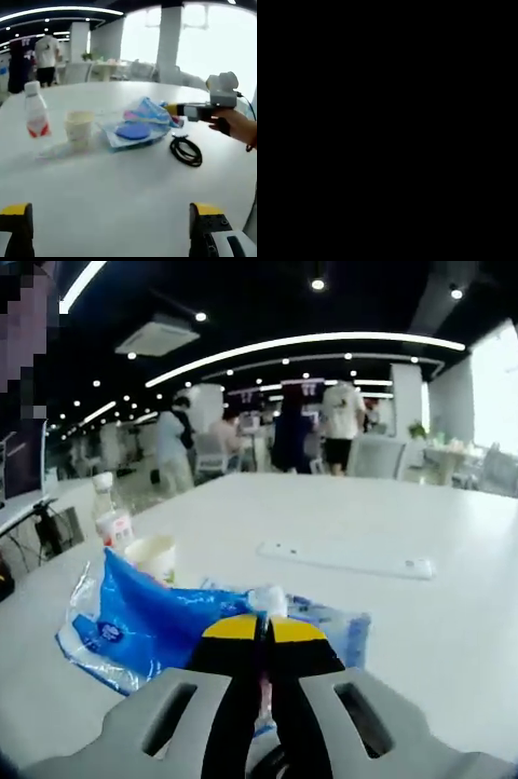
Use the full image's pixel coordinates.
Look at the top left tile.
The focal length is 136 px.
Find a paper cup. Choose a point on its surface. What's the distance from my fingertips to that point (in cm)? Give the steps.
Where the fingertips would meet: at (106, 199), depth ≈ 12.4 cm
Paper cup: at (79, 127), depth ≈ 28.1 cm
Forward = object depth - fingertip depth = 28.1 - 12.4 = 15.7 cm
Right of the fingertips ≈ -6.2 cm
Down from the fingertips ≈ -9.2 cm
Total distance = √(forward² + right² + down²) = √(15.7² + (-6.2)² + (-9.2)²) = 19.2 cm
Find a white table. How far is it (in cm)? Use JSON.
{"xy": [111, 183], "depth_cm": 26.0}
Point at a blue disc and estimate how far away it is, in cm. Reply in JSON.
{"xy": [133, 130], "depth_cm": 39.6}
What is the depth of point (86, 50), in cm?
437.5
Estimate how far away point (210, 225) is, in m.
0.062
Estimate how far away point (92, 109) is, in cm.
53.1
